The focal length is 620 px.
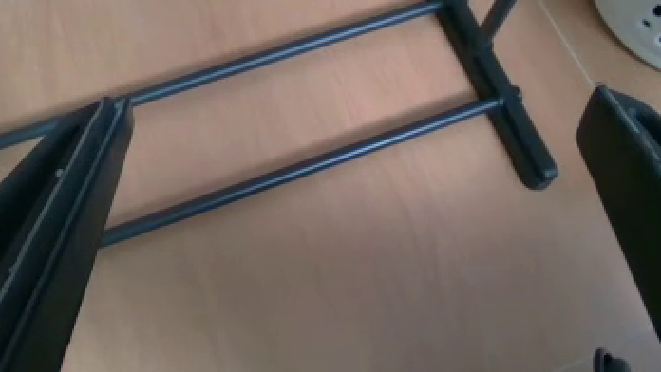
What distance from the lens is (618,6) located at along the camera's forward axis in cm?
83.7

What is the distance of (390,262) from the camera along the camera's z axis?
0.766 meters

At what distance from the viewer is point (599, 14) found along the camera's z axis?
2.944ft

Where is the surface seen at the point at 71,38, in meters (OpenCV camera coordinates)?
(-0.356, -0.202, 0.822)

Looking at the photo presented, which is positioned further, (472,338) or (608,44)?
(608,44)

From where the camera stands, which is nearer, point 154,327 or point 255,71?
point 154,327

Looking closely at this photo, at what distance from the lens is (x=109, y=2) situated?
0.845 meters

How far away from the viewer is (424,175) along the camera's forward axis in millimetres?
802

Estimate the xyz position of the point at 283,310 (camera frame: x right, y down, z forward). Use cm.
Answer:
(-5.6, 14.5, 74.0)

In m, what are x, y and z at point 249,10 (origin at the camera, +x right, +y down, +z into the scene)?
(-0.115, -0.249, 0.857)

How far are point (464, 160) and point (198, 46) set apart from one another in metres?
0.389

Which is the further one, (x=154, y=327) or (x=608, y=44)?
(x=608, y=44)

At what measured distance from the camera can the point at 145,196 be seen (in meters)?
0.765

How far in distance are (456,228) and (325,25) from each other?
33.2cm

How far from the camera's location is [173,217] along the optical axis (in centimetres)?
73.9

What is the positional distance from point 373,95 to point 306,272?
25.3cm

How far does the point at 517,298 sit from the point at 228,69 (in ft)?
1.520

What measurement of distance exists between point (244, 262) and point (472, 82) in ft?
1.278

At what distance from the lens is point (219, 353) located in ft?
2.360

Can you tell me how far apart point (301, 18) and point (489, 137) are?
0.307m

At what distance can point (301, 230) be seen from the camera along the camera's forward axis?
0.769 m
